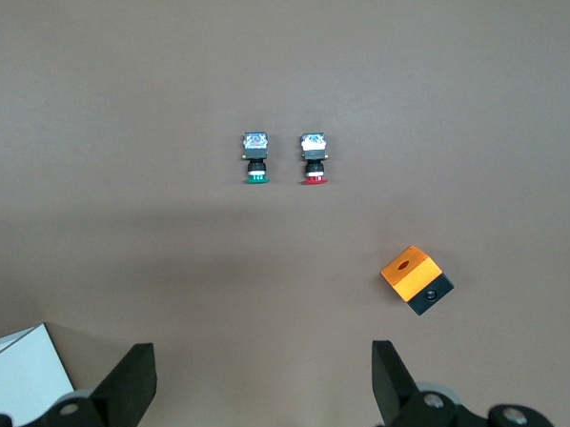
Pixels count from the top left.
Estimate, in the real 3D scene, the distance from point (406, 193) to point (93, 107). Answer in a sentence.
Measured in 3D, the distance from point (406, 193) to point (93, 107) is 524 millimetres.
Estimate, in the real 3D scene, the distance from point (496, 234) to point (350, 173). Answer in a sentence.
Measured in 3D, the distance from point (496, 234) to point (350, 173) is 270 millimetres.
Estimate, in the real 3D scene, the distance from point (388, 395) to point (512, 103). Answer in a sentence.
Measured in 3D, the distance from point (388, 395) to point (512, 103) is 611 millimetres.
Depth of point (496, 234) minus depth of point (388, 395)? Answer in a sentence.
Point (496, 234) is farther from the camera than point (388, 395) by 491 millimetres.
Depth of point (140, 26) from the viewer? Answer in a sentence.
From where the picture was taken, point (140, 26) is about 567 millimetres away.
